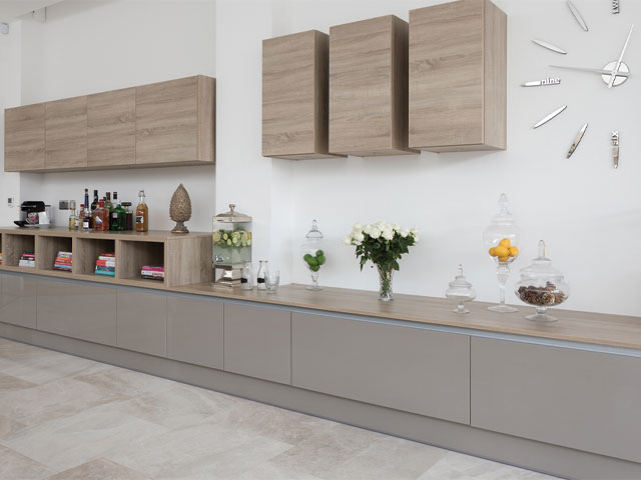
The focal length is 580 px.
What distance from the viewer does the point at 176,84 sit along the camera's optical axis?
4066 mm

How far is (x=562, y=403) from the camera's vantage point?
239 cm

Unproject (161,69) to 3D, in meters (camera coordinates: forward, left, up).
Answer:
(4.68, 1.29, 1.39)

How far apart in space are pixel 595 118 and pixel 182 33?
3136mm

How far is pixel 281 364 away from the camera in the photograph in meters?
3.25

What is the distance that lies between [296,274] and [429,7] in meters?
1.91

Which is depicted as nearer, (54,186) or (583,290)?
(583,290)

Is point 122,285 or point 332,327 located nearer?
point 332,327

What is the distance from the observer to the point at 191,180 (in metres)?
4.52

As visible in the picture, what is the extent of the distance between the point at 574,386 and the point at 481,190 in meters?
1.25

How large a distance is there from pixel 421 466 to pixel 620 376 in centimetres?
92

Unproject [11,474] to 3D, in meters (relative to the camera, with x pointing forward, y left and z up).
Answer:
(2.48, 1.33, -1.01)

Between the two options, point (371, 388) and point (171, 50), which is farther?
point (171, 50)

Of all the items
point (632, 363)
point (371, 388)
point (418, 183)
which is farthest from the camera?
point (418, 183)

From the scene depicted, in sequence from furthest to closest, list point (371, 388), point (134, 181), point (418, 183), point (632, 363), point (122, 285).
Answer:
point (134, 181) → point (122, 285) → point (418, 183) → point (371, 388) → point (632, 363)

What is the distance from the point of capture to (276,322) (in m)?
3.27

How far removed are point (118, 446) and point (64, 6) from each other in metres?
4.24

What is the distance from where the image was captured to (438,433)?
277 centimetres

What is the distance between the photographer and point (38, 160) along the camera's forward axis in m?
5.07

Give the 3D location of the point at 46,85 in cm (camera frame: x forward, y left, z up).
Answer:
(561, 267, 151)

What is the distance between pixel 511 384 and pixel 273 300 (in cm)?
138

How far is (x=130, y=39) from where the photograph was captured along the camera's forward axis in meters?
4.88

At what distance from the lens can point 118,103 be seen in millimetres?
4395
